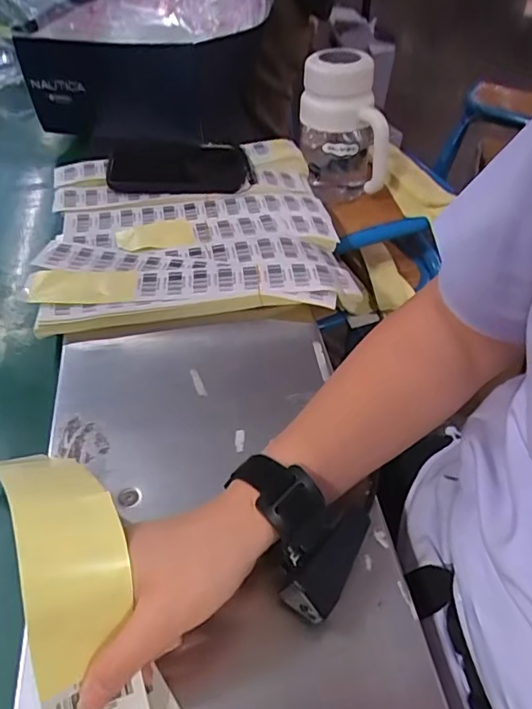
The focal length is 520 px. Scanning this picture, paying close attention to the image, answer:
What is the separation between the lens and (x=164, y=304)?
19.71 inches

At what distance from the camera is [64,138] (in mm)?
768

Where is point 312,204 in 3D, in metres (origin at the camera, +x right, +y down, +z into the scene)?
(0.059, -0.190, 0.655)

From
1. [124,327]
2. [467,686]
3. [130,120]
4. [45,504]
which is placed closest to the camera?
[45,504]

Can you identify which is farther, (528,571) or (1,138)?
(1,138)

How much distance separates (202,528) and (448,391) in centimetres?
18.7

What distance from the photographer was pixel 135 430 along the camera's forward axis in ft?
1.419

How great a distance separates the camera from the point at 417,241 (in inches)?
36.04

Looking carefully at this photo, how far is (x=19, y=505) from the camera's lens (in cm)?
27.7

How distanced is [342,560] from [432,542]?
100mm

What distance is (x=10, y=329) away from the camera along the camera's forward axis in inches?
20.73

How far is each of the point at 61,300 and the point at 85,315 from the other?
0.027m

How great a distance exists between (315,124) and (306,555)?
0.553 m

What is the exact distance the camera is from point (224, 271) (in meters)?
0.536

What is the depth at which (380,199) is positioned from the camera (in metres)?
0.767

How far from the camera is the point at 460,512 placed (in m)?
0.354

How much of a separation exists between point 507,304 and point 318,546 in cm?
18.9

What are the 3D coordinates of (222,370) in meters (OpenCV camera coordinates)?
(-0.042, 0.015, 0.498)

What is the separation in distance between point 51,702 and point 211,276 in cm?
37.1

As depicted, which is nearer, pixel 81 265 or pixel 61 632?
pixel 61 632

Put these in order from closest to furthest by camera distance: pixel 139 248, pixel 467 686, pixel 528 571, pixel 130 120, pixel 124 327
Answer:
pixel 528 571, pixel 467 686, pixel 124 327, pixel 139 248, pixel 130 120

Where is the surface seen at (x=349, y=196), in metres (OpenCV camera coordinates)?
(0.126, -0.238, 0.785)

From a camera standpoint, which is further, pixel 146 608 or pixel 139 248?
pixel 139 248
